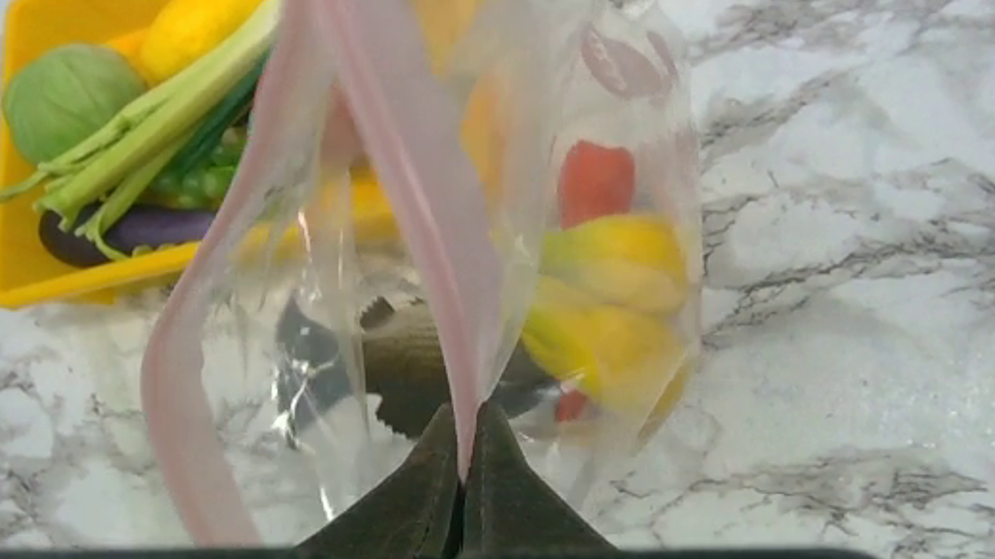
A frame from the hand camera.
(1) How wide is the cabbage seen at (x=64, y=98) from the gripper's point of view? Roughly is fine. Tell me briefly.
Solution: The width of the cabbage seen at (x=64, y=98) is 64 mm.
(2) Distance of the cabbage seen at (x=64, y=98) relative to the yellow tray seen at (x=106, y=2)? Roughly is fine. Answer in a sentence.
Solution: In the real scene, the yellow tray seen at (x=106, y=2) and the cabbage seen at (x=64, y=98) are separated by 117 mm, point to point.
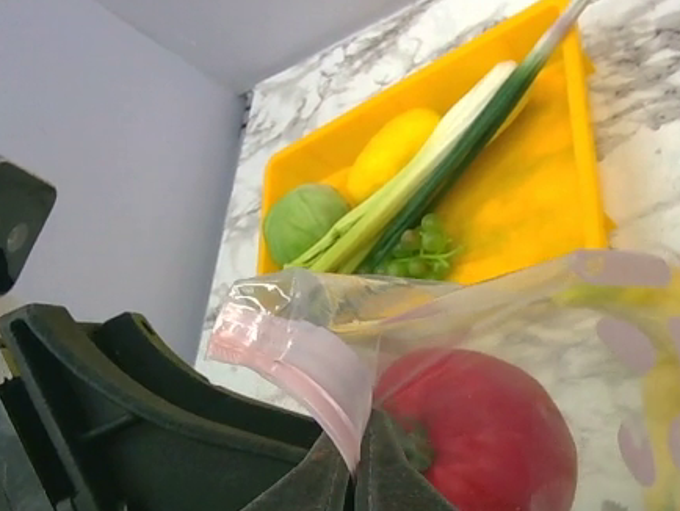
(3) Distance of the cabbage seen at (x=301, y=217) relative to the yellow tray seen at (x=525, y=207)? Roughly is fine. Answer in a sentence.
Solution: In the real scene, the yellow tray seen at (x=525, y=207) and the cabbage seen at (x=301, y=217) are separated by 217 mm, point to point.
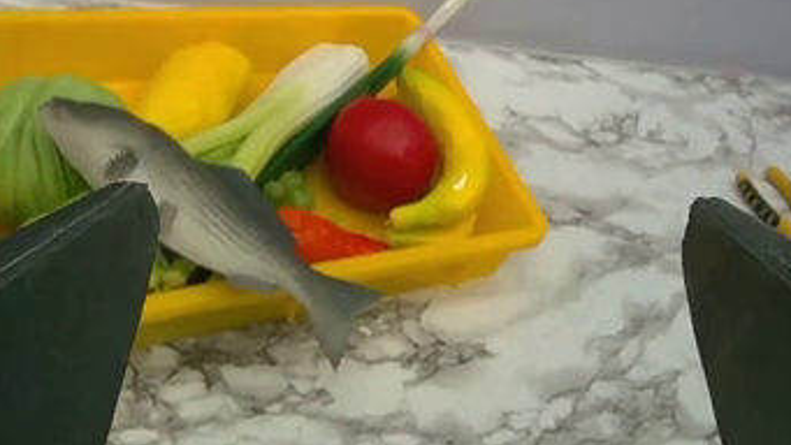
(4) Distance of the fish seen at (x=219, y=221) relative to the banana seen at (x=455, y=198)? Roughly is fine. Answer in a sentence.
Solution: In the real scene, the banana seen at (x=455, y=198) and the fish seen at (x=219, y=221) are separated by 173 mm, point to point.
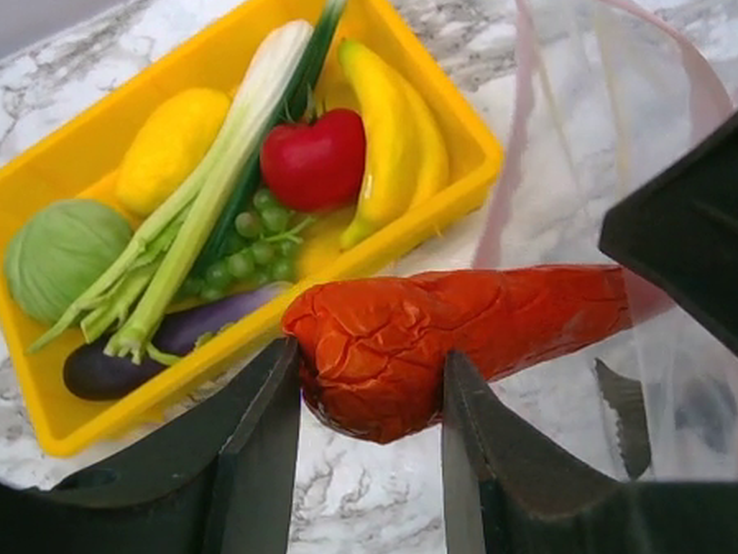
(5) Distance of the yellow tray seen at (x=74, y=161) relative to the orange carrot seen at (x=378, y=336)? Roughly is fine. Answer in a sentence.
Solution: In the real scene, the orange carrot seen at (x=378, y=336) and the yellow tray seen at (x=74, y=161) are separated by 490 mm, point to point.
